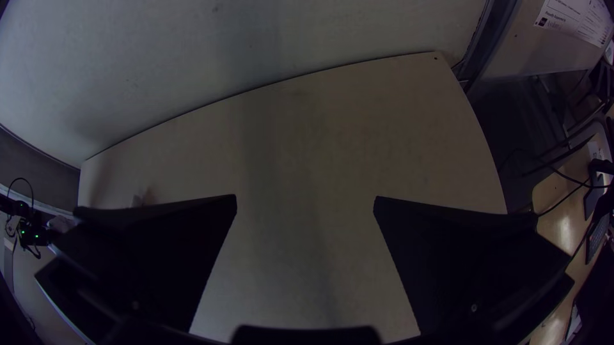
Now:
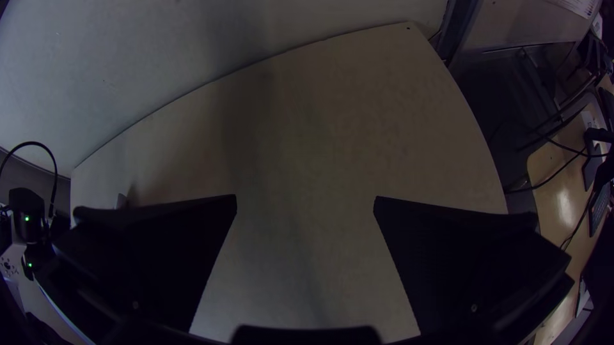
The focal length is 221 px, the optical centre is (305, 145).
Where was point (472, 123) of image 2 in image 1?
[486, 157]
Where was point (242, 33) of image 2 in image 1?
[274, 49]
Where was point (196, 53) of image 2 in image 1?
[226, 63]
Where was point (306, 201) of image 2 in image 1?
[328, 222]
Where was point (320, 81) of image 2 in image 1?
[349, 105]
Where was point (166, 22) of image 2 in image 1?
[198, 30]
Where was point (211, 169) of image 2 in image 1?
[235, 182]
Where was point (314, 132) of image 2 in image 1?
[341, 156]
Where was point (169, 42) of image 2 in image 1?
[199, 50]
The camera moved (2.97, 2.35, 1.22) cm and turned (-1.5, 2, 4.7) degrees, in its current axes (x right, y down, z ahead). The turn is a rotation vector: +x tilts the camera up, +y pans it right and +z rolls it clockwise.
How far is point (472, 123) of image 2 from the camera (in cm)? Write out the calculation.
In image 1: (486, 157)
Lens distortion: too large to triangulate
Estimated depth ≈ 27.3 cm
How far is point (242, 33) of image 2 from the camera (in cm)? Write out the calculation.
In image 1: (274, 49)
Lens distortion: too large to triangulate
Estimated depth ≈ 33.5 cm
